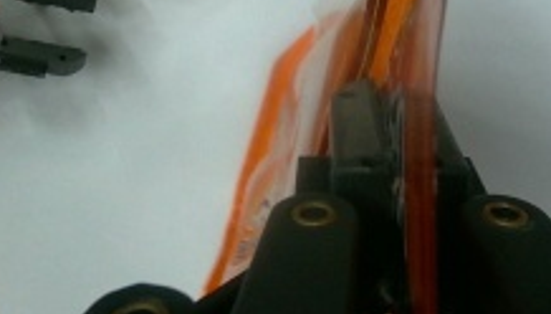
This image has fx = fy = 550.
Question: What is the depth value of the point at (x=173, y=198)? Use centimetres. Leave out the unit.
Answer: 30.6

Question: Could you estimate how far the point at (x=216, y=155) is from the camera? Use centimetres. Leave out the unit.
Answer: 30.6

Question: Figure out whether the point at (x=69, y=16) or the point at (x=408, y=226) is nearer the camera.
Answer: point at (x=408, y=226)

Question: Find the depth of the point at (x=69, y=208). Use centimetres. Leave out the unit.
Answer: 31.8

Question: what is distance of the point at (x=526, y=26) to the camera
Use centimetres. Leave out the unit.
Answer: 28.1

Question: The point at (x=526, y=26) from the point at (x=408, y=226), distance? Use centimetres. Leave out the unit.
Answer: 24.7

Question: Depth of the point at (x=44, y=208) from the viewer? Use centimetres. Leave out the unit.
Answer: 32.1

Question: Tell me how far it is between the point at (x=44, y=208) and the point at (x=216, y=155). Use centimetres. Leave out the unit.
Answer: 10.2

